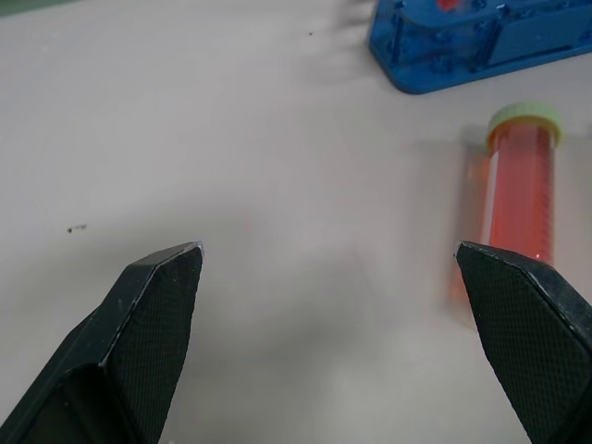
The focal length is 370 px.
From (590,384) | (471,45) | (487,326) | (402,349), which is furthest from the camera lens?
(471,45)

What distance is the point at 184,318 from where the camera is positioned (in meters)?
0.086

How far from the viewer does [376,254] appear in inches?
6.69

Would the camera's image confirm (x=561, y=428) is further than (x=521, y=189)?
No

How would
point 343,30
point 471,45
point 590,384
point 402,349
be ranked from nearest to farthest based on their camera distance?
1. point 590,384
2. point 402,349
3. point 471,45
4. point 343,30

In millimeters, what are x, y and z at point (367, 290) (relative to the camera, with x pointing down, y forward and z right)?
(29, 157, 31)

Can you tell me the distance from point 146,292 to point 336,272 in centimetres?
10.6

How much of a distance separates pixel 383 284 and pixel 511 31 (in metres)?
0.183

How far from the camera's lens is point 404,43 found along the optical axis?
0.226 metres

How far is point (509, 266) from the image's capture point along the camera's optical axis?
76mm

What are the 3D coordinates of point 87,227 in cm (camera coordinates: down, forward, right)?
(0.2, 19.1, -10.9)

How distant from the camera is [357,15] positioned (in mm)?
302

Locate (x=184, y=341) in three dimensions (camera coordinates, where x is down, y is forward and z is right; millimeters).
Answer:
(28, 85, -26)

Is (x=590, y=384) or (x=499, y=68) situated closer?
(x=590, y=384)

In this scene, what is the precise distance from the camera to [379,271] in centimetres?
16.4

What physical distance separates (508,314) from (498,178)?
118 mm

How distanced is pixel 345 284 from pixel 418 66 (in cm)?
16.5

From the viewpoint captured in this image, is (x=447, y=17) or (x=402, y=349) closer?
(x=402, y=349)

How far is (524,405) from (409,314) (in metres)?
0.078

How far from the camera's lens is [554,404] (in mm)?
63

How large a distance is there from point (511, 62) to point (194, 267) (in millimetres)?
252

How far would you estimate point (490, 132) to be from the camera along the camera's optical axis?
19.1 centimetres

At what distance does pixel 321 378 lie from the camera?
5.08 inches
